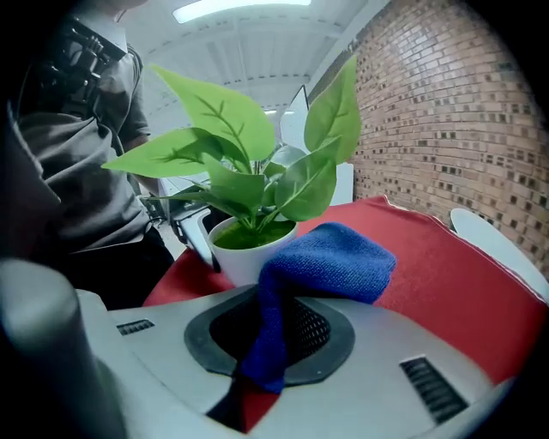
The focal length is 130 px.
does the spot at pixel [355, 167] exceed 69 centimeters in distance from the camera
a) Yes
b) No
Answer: a
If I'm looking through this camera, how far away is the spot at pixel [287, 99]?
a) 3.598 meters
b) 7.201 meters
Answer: a
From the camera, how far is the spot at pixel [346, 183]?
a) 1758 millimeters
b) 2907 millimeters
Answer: a
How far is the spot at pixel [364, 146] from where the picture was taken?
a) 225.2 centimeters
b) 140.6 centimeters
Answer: b
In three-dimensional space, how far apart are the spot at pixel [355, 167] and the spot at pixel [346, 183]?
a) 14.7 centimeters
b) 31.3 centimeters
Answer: b
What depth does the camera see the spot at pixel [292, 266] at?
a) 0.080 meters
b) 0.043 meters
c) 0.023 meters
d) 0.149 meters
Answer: a
